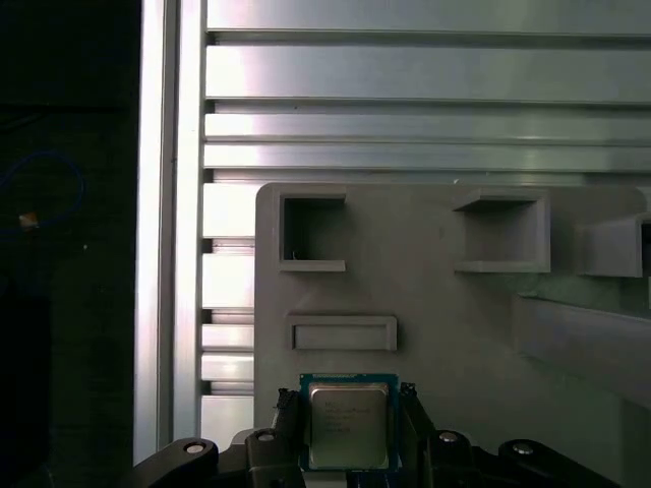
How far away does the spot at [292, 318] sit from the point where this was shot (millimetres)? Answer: 209 mm.
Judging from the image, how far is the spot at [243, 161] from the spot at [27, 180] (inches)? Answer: 45.6 in.
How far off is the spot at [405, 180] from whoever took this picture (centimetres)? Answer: 23.0 cm.
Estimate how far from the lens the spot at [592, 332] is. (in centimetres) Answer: 15.8 cm.
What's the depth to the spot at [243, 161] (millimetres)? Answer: 229 mm.
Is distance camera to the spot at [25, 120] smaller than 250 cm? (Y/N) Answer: Y.
